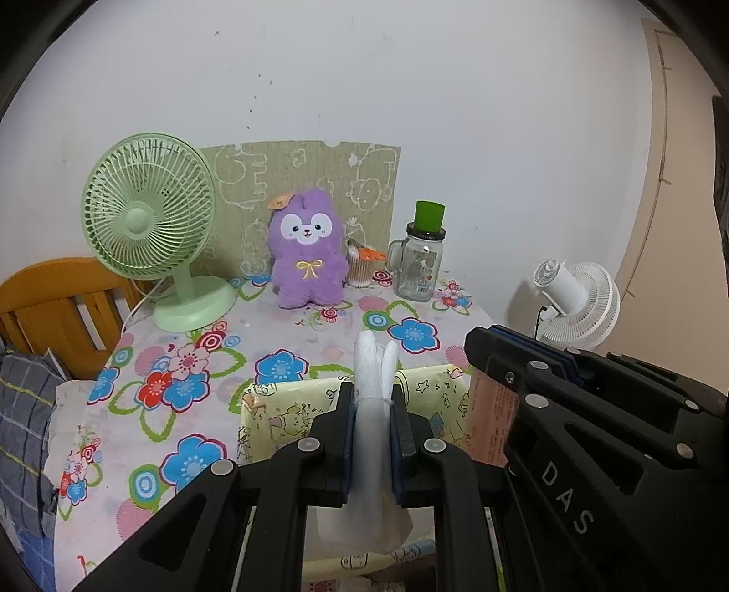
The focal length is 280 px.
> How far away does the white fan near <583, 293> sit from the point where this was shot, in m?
about 0.597 m
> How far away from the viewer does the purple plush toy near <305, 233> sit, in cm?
about 45.7 cm
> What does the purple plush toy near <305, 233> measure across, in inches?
about 4.9 in
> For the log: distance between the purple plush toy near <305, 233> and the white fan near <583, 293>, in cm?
about 71.4 cm
